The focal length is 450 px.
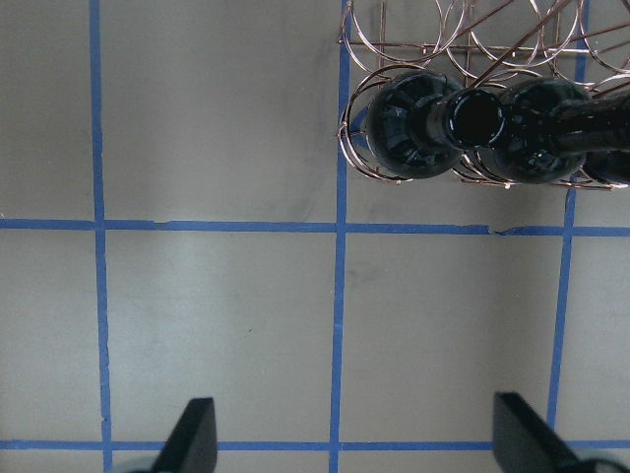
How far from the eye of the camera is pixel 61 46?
1.439ft

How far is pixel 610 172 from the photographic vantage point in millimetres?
328

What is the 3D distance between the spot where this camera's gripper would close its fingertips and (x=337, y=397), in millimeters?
349

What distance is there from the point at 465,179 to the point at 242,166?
22.4 centimetres

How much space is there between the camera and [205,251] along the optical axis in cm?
46.7

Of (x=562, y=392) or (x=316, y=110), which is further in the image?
(x=562, y=392)

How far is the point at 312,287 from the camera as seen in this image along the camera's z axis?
47.4 cm

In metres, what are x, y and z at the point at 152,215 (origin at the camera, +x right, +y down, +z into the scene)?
(-0.171, -0.019, 0.461)

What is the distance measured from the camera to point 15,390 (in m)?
0.48

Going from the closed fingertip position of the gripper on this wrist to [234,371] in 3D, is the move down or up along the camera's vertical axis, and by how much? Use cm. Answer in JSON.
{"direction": "down", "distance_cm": 8.7}

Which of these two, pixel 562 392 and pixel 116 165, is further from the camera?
pixel 562 392

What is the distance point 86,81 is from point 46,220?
0.473ft

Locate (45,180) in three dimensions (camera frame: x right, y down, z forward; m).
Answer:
(-0.275, -0.053, 0.454)

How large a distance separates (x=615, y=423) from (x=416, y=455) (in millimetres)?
224

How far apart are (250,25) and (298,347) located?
1.075 ft

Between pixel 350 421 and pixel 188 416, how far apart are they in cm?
39.8

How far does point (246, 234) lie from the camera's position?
18.33 inches

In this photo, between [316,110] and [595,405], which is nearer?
[316,110]

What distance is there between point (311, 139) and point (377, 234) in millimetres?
117

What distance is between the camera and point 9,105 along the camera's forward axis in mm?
444

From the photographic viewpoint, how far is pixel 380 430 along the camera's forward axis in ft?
1.62

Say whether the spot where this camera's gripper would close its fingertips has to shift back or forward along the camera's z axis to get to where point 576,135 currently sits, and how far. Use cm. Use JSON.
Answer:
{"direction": "forward", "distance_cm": 9.4}

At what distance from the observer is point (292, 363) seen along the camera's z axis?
0.48 metres

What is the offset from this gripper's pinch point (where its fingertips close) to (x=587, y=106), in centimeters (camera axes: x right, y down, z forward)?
(13.3, -12.9, 8.6)

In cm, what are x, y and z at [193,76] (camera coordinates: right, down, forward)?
(-12.5, -15.4, 44.5)
